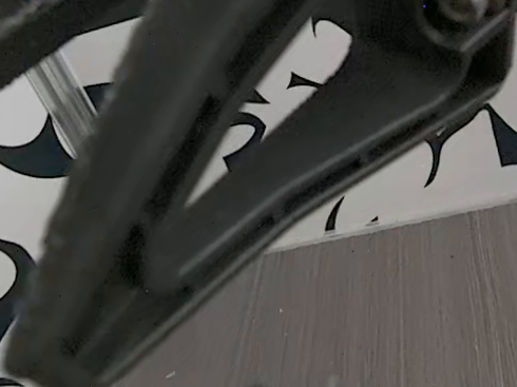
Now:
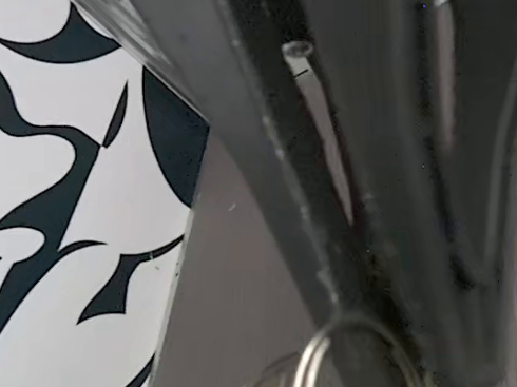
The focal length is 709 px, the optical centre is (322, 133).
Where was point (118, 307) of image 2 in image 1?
out of view
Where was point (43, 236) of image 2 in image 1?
out of view
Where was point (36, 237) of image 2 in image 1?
out of view
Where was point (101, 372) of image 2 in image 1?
out of view
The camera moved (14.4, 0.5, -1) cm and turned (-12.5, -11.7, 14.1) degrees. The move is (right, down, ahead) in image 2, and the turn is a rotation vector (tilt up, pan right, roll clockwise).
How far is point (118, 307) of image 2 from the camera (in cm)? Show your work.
In image 1: out of view, so can't triangulate
Estimated depth ≈ 78.1 cm
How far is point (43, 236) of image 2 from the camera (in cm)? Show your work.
In image 1: out of view, so can't triangulate
Estimated depth ≈ 73.9 cm
